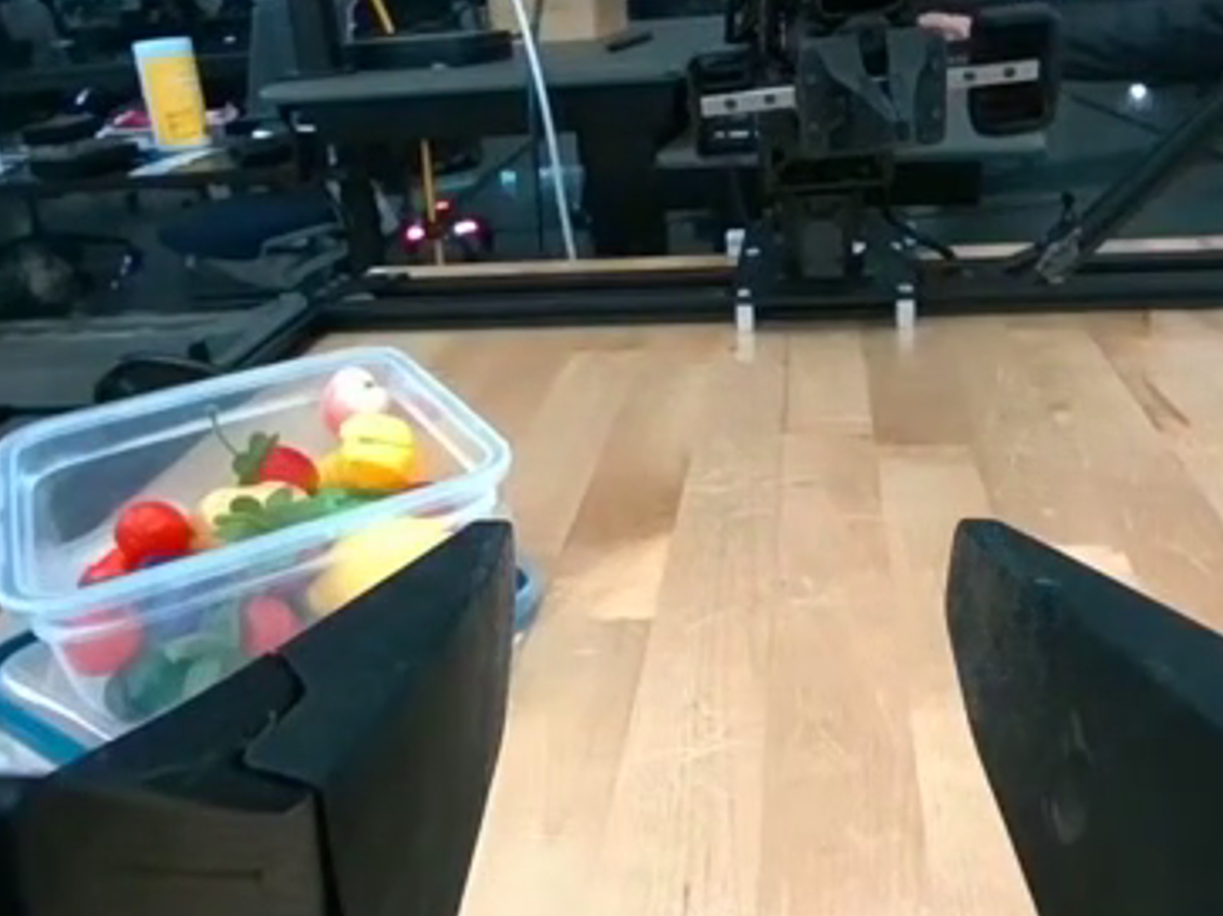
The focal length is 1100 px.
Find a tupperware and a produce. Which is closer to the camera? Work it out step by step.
Tupperware: pixel (126, 452), depth ~ 45.9 cm
Produce: pixel (372, 547), depth ~ 36.0 cm
Depths: 36.0 < 45.9
Answer: produce
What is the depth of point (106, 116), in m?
2.328
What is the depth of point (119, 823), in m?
0.041
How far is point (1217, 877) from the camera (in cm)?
6.5
